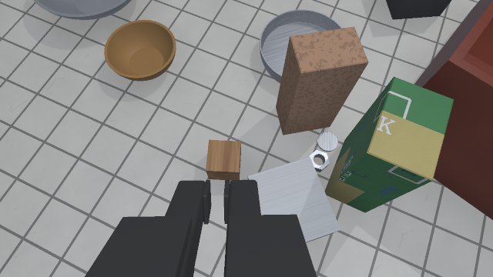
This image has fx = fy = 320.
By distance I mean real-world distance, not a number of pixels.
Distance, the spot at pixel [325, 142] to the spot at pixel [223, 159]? 0.116 meters
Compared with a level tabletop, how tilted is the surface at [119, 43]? 64°
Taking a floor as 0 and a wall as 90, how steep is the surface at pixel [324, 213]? 0°
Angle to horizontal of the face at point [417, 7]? 90°
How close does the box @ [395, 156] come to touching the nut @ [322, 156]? 0.007 meters
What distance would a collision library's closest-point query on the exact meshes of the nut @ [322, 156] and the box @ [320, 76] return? 0.026 meters
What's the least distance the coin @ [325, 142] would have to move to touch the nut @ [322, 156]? 0.006 meters
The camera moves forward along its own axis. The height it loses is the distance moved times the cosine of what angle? 22°
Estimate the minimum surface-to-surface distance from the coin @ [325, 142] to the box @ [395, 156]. 0.005 meters
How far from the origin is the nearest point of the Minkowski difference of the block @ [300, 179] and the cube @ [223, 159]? 0.010 meters
